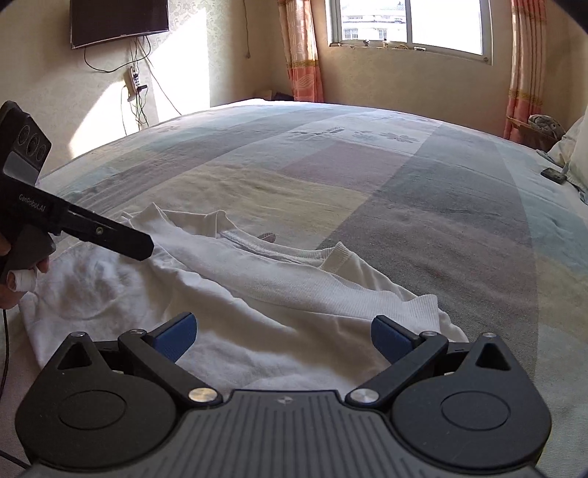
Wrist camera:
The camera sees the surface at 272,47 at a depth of 213.3 cm.
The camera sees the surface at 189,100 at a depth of 184.7 cm.
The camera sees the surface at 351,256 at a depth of 23.6 cm.
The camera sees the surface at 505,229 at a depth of 27.6 cm.
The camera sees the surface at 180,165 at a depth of 53.7 cm.
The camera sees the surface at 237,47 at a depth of 194.8 cm.
